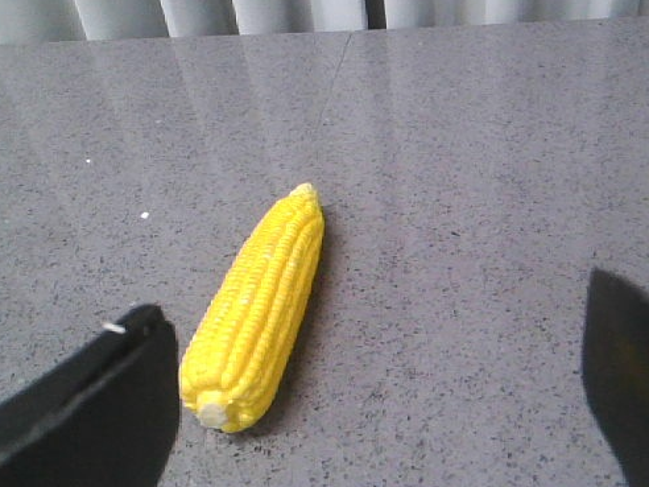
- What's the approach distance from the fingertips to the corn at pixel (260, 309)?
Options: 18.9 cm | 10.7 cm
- 18.9 cm
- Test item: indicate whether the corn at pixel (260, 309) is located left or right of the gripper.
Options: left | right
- left
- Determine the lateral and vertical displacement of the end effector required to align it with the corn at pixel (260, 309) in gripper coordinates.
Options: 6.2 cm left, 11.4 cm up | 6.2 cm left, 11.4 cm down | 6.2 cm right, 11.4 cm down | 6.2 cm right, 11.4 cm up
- 6.2 cm left, 11.4 cm down
